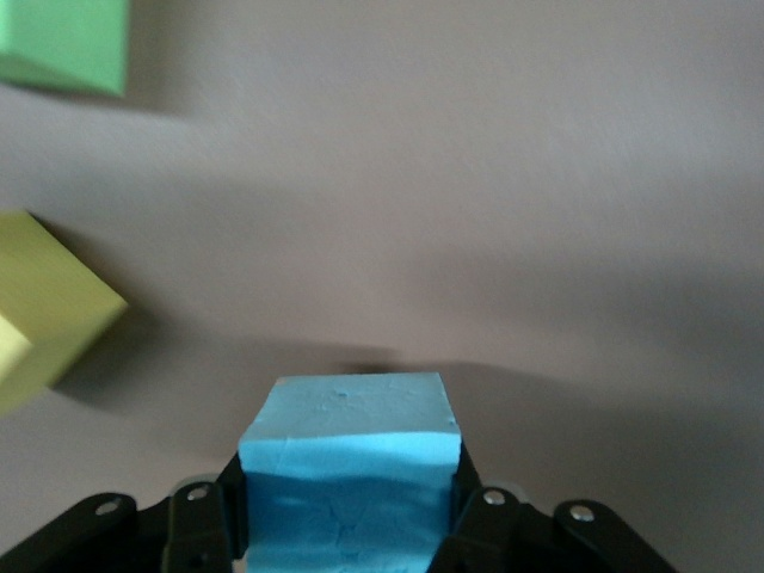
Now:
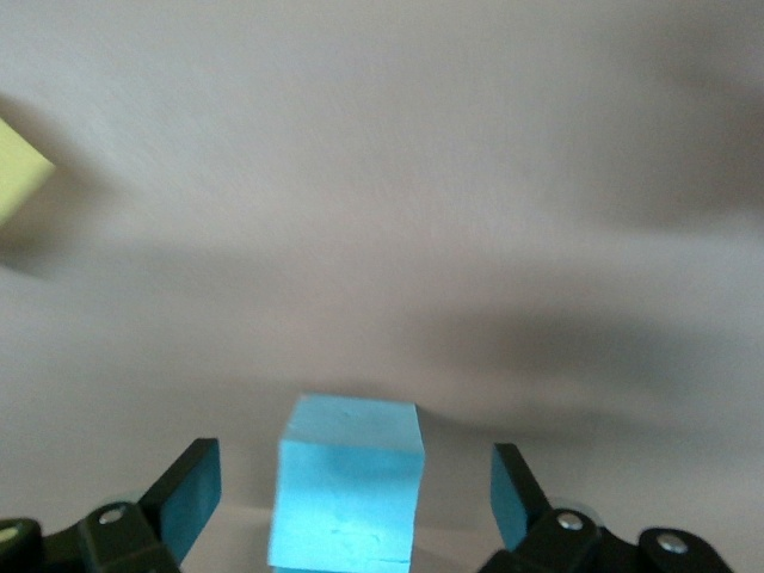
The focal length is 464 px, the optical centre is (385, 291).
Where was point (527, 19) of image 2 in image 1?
[654, 147]
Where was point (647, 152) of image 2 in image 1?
out of view
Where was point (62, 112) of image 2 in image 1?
[132, 249]
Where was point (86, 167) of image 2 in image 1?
[158, 306]
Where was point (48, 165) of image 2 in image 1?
[119, 303]
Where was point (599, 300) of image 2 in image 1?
[710, 449]
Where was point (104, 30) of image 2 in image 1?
[176, 163]
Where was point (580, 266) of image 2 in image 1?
[692, 415]
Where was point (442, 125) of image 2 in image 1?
[547, 266]
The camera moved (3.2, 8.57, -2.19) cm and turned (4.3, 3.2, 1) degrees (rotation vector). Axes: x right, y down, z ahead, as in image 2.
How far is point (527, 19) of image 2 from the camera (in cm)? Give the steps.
Match in image 1: (654, 147)
Lens distortion: small
Without the rotation = (654, 147) rotated by (-4.3, -3.2, -1) degrees = (613, 184)
Disparity in y = 184 - 19 = 165 px
Pixels from centre = 184 - 291 = -107 px
Depth = (focal length * move down - pixels from centre * move ahead) / disparity = (464 * 8.57 - (-107) * (-2.19)) / 165 = (3976.48 - 234.33) / 165 = 3742.15 / 165 = 22.7 cm
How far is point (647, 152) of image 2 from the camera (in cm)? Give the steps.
Match in image 1: out of view, so can't triangulate
Depth by eye ~ 23.5 cm
